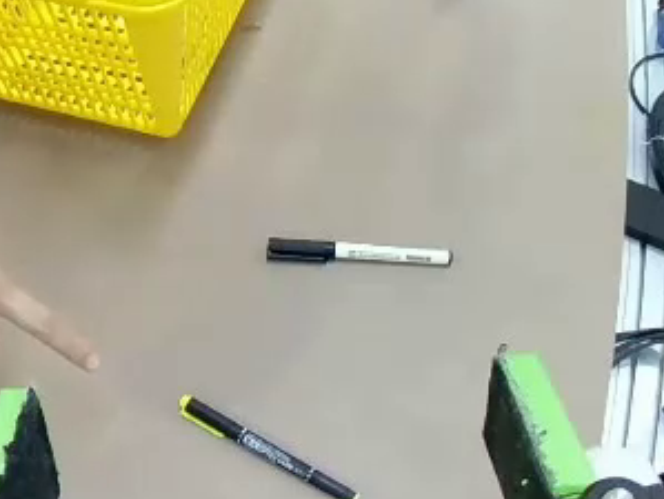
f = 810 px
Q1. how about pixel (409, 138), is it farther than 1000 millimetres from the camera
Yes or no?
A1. No.

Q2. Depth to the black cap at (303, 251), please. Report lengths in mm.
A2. Depth: 594 millimetres.

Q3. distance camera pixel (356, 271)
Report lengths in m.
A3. Maybe 0.594 metres.

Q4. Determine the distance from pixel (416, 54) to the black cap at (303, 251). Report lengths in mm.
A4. Approximately 239 millimetres.

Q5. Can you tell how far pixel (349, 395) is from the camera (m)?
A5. Approximately 0.545 metres.

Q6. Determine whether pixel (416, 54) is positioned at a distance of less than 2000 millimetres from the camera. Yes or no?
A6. Yes.

